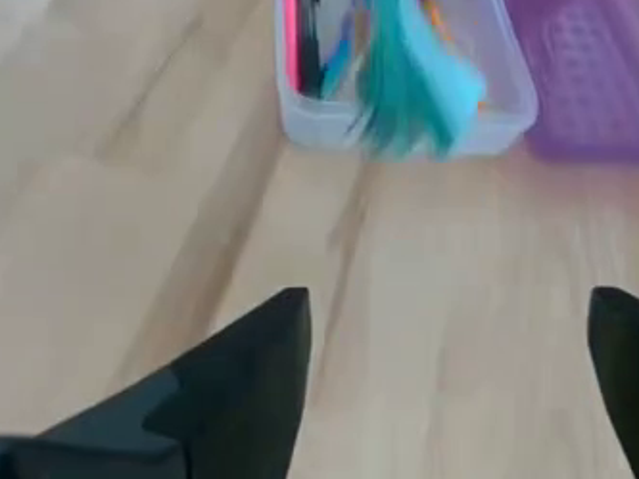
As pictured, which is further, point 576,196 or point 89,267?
point 576,196

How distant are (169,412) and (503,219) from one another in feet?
0.87

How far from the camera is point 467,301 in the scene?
27.9 cm

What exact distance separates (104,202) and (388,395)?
5.65 inches

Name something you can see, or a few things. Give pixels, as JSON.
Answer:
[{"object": "clear case", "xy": [436, 135]}, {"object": "pink pencil", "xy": [290, 14]}]

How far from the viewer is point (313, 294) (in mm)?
267

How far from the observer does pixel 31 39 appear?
1.021ft

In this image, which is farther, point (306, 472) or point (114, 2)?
point (114, 2)

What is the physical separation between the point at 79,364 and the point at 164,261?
5.0cm

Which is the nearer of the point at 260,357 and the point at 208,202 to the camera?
the point at 260,357

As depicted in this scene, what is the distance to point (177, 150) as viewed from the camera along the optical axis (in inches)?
11.53

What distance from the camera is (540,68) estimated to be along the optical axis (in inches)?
14.61

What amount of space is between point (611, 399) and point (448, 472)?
0.518ft

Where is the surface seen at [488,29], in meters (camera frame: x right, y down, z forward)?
(0.099, -0.123, 0.347)

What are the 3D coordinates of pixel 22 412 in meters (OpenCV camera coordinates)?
(-0.100, 0.058, 0.225)

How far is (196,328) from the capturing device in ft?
0.82

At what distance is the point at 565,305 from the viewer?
287 millimetres

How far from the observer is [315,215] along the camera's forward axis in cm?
28.8
